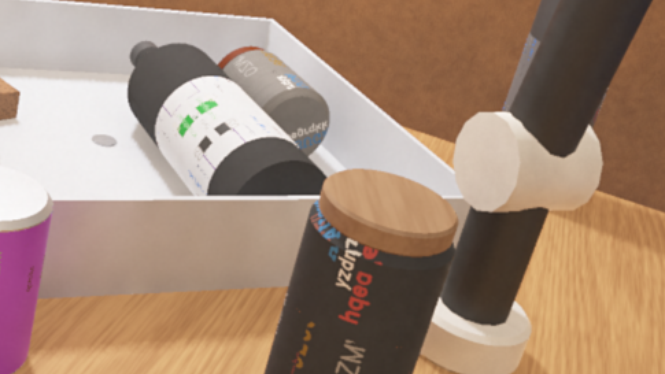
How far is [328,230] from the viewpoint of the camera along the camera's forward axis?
23.43 inches

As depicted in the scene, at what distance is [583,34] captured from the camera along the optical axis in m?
0.658

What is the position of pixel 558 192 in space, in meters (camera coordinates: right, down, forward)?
(0.148, 0.003, 0.711)

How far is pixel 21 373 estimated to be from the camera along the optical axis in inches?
24.67

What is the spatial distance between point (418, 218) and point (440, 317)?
0.168 metres

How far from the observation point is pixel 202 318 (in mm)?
731

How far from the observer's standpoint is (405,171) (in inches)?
37.06

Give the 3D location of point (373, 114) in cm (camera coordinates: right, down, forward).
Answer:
(3.7, -6.7, 98.2)

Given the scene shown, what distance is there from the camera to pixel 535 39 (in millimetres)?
1029

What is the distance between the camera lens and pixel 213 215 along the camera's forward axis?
0.735 meters

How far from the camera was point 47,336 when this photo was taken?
2.184 feet

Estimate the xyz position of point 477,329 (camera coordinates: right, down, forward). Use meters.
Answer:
(0.100, 0.098, 0.747)

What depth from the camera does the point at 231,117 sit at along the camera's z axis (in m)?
0.836
